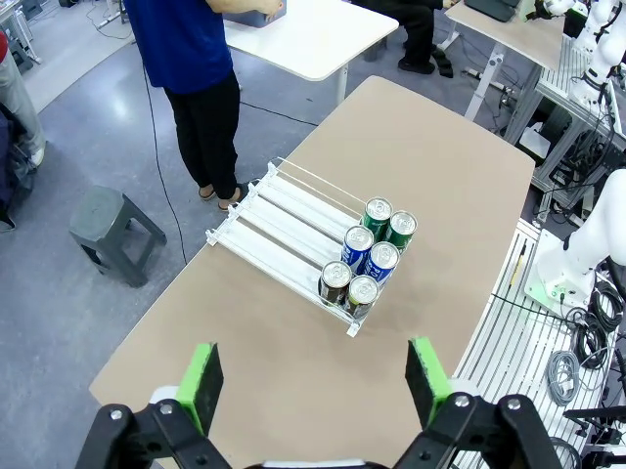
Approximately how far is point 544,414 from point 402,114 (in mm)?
936

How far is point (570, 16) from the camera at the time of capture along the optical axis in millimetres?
2139

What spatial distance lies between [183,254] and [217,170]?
1.611 feet

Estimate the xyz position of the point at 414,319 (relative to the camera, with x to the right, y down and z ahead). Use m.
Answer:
(0.205, 0.172, 0.696)

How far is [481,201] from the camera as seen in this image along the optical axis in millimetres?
838

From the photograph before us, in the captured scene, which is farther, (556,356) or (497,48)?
(497,48)

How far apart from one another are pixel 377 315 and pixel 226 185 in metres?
1.189

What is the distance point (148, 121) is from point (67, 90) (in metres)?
1.193

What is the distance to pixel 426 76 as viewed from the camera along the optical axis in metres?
2.495

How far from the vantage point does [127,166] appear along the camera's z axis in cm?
199.0

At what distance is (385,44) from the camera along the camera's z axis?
269.6 cm

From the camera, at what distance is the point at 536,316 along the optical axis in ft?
2.730

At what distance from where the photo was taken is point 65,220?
1787 mm

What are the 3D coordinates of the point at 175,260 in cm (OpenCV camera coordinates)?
(-71.5, 12.0, 171.2)

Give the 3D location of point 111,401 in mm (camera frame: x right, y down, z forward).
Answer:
(-419, 339, 588)

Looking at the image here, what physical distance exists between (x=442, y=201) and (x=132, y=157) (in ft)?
6.421

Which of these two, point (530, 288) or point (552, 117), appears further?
point (552, 117)

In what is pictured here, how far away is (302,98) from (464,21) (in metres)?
1.227

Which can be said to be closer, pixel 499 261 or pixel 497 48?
pixel 499 261

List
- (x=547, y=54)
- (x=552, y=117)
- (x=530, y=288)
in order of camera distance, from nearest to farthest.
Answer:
(x=530, y=288), (x=547, y=54), (x=552, y=117)

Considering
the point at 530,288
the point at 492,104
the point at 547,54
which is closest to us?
the point at 530,288

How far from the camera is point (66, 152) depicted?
80.61 inches

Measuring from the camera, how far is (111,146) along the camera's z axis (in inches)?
81.65
